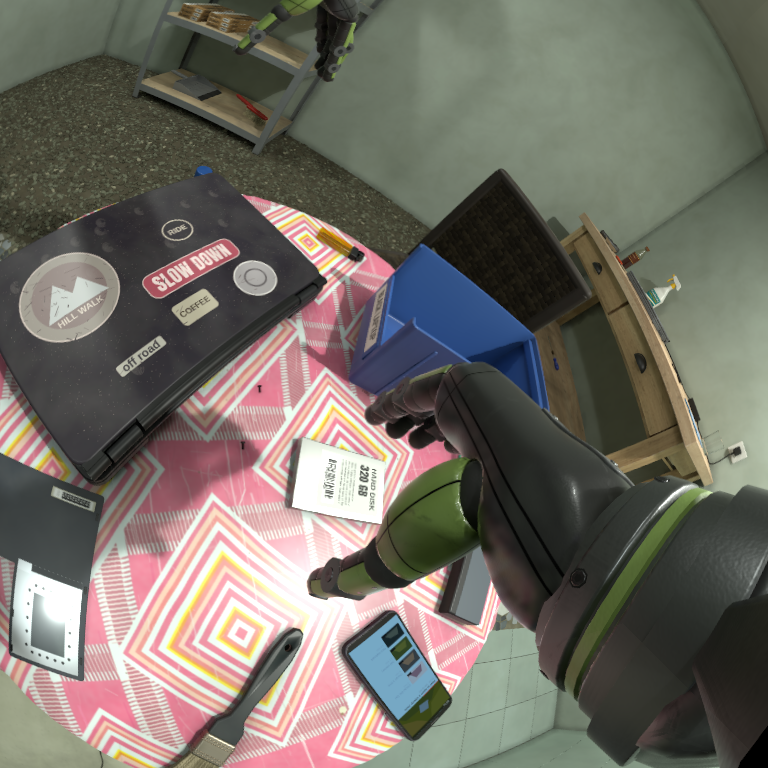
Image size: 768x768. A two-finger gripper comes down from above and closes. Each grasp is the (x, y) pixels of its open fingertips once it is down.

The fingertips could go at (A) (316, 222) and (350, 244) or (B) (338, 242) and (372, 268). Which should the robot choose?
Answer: B

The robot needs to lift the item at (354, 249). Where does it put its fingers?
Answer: [[337, 245], [371, 267]]

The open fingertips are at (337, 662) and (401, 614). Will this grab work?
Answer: No

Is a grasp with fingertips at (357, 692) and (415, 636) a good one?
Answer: Yes

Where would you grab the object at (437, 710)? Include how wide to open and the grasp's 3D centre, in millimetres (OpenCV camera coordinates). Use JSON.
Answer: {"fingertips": [[369, 707], [427, 654]], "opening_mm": 90, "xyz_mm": [16, 303, 273]}

